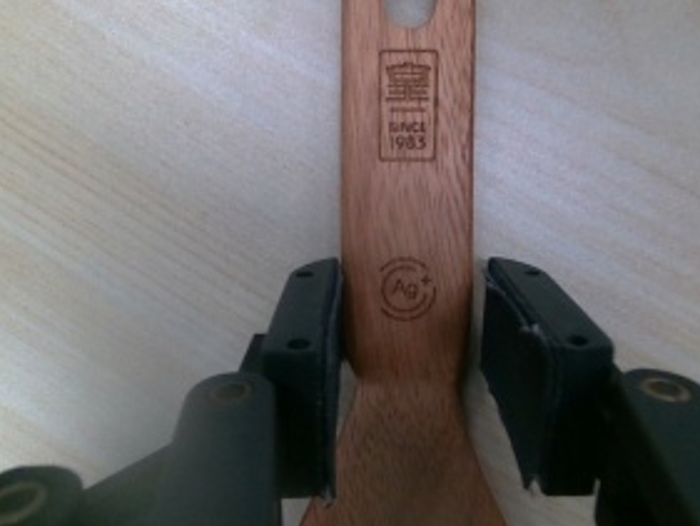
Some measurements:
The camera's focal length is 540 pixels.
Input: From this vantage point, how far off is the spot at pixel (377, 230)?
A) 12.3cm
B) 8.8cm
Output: B
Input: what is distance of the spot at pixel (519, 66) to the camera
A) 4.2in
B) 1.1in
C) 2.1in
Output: A
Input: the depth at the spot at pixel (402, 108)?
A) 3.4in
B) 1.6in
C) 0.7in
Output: A
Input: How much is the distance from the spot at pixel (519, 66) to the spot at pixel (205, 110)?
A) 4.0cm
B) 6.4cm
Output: B
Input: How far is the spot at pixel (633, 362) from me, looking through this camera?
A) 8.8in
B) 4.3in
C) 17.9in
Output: B
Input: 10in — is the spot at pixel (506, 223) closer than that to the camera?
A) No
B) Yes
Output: B
